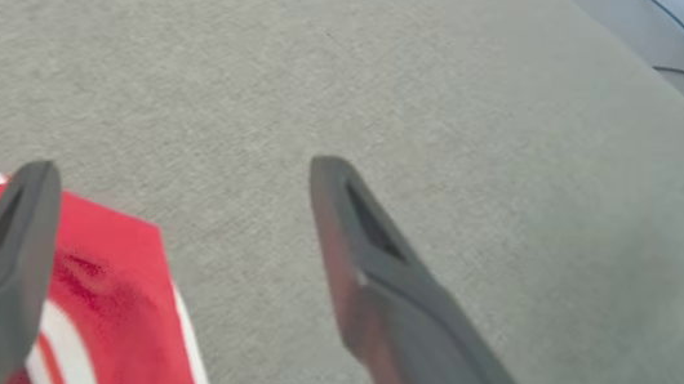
Which has the larger depth value, the spot at pixel 466,93 or the spot at pixel 514,299? The spot at pixel 466,93.
Please estimate how far the spot at pixel 547,217 lies from the spot at pixel 611,9. Report lengths in meters. Straight line: 0.98 m.
Compute the depth of the spot at pixel 185,192 in camera coordinates. Report lengths in meters. Depth: 0.27 m.
The spot at pixel 595,121: more than 0.2 m from the lens or not? (Y/N) Y.
Which of these is closer to the viewer: the spot at pixel 547,217 or the spot at pixel 611,9? Going with the spot at pixel 547,217.
Distance between the spot at pixel 466,93 and the spot at pixel 80,111 please
Report lengths in meters. Roughly 0.23 m in a straight line.
0.6 m — is the spot at pixel 80,111 closer than that to the camera? (Y/N) Y.
What is the Euclidean distance between the spot at pixel 595,121 and the spot at pixel 185,192 (meters)? I get 0.29 m.
